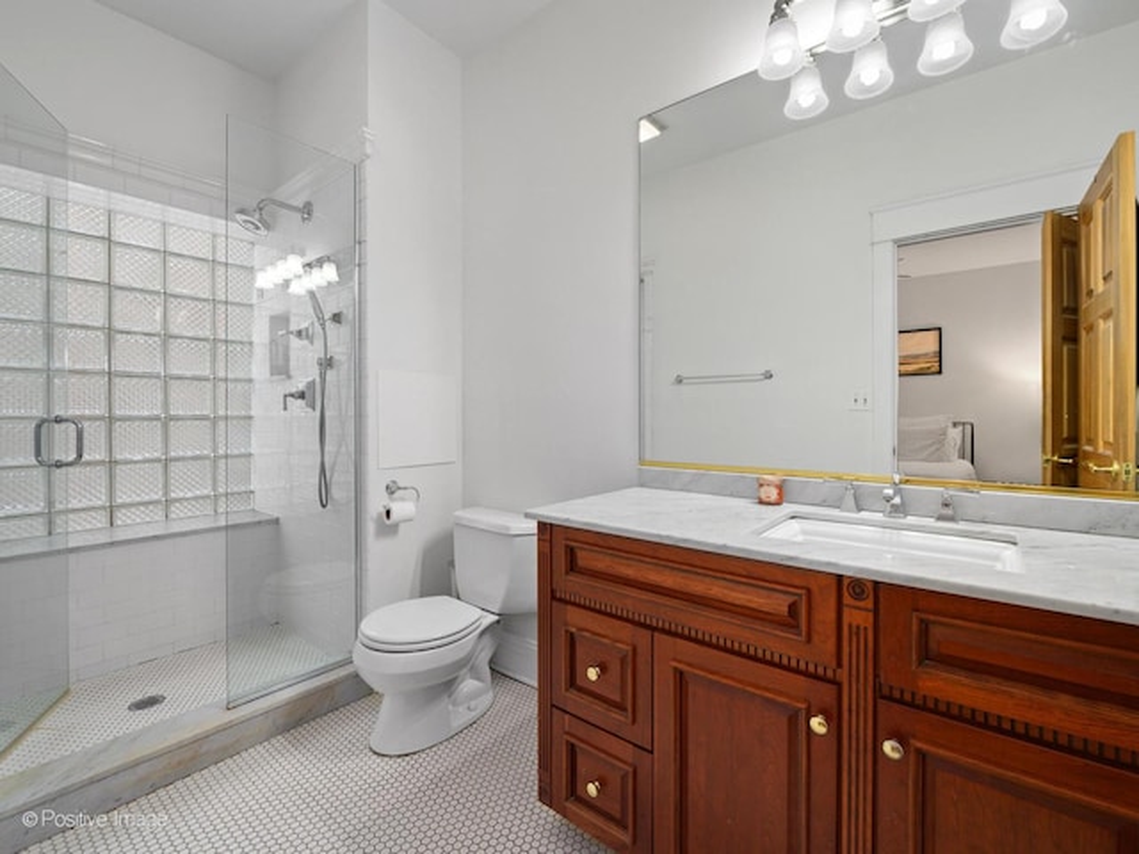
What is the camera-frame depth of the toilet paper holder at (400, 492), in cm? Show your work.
Edge pixels: (384, 489), (420, 492)
Real size across the view ≈ 15.4 cm
Apparent size = √((420 − 384)² + (492 − 489)²) = 36 px
Focal length ≈ 540 px
Distance from the camera = focal length × real size / apparent size = 540 × 15.4 / 36 = 231.0 cm
